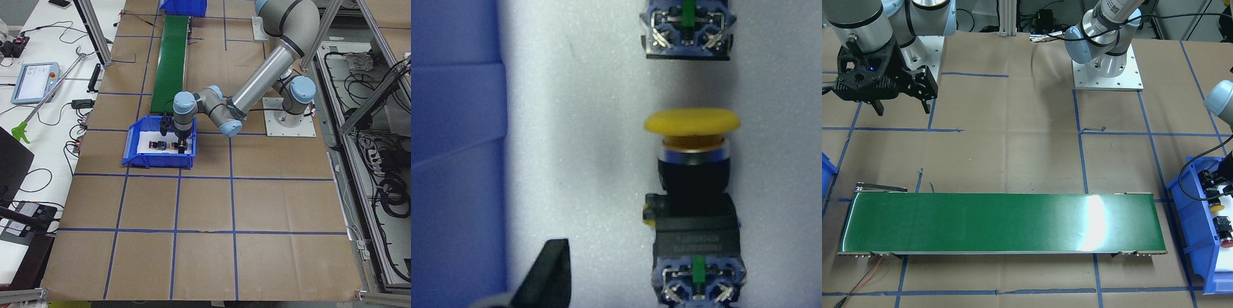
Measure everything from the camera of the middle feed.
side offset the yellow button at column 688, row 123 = 0.7 cm to the left
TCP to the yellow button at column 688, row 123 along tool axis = 1.7 cm
